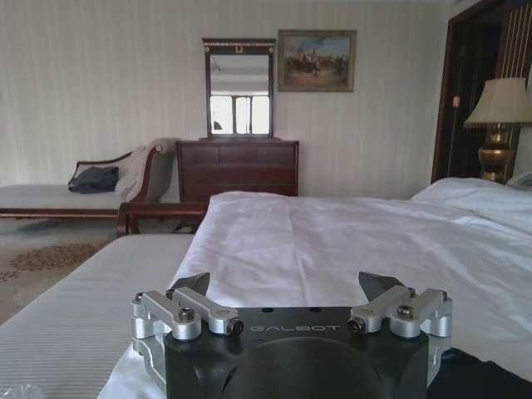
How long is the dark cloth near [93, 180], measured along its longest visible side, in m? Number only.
0.45
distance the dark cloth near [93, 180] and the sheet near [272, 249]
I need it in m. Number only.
2.66
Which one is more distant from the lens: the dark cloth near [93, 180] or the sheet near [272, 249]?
dark cloth
